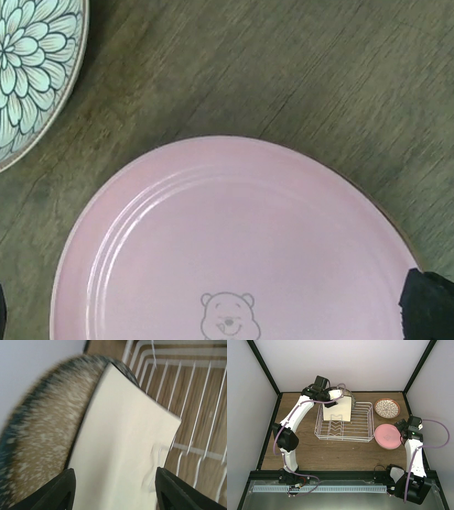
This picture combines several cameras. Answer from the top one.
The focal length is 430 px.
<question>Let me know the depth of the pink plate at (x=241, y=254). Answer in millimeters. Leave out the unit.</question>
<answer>231</answer>
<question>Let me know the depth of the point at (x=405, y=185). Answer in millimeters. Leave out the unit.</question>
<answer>220</answer>
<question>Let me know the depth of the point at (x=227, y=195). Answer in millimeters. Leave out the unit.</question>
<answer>228</answer>
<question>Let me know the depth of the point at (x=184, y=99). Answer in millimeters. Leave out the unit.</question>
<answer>268</answer>
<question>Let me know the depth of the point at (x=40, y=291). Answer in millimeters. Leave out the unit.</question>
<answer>298</answer>
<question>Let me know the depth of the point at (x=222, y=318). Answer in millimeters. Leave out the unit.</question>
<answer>234</answer>
